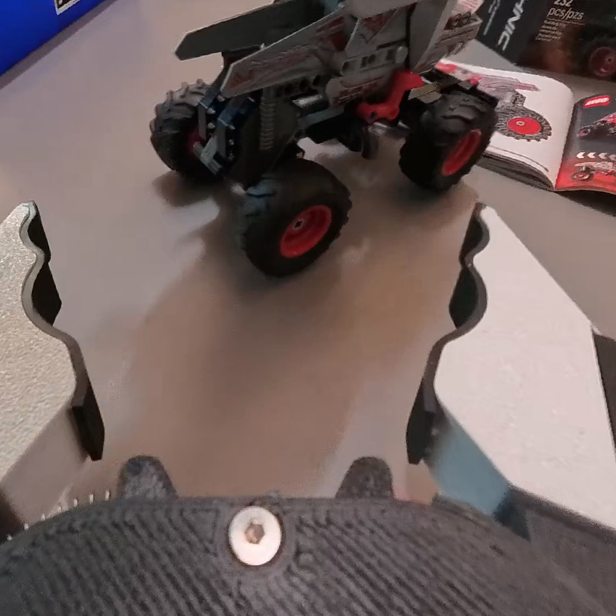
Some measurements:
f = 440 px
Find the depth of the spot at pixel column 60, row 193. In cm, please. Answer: 23.4cm.
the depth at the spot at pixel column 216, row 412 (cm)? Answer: 18.5cm.
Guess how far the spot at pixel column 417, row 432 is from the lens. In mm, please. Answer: 186mm.
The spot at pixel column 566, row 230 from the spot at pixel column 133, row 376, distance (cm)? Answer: 25.4cm.
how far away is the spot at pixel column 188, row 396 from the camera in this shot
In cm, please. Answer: 18.7cm.
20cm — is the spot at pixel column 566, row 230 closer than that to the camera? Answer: No.
